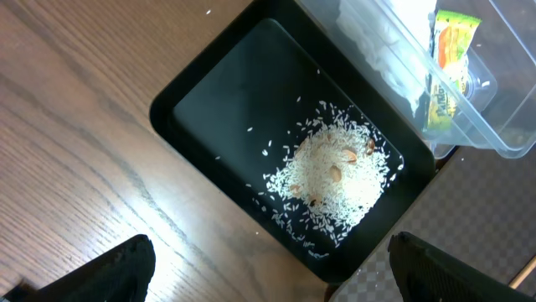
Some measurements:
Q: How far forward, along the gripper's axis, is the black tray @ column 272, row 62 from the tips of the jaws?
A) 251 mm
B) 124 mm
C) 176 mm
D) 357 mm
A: A
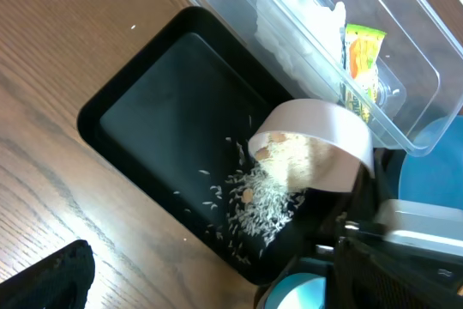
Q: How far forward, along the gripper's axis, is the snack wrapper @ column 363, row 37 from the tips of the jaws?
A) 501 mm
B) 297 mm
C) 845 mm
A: B
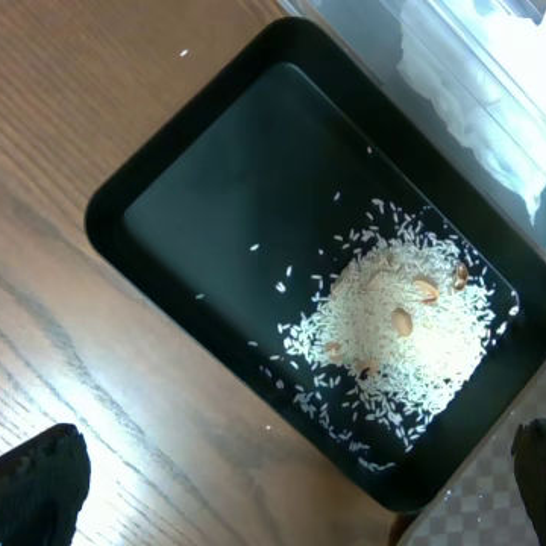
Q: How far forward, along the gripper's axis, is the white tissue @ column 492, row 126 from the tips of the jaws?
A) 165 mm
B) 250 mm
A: B
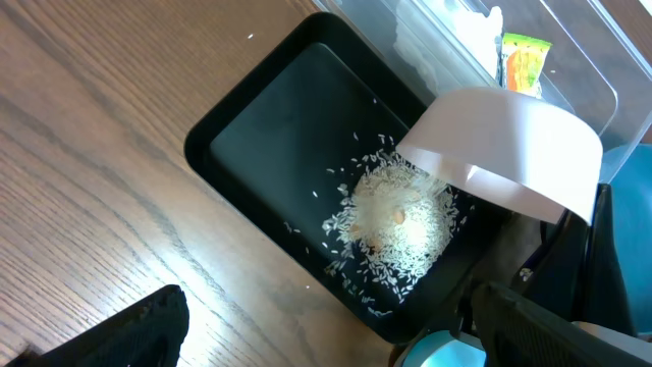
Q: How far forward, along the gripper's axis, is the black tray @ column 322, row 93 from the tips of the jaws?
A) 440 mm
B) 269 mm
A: B
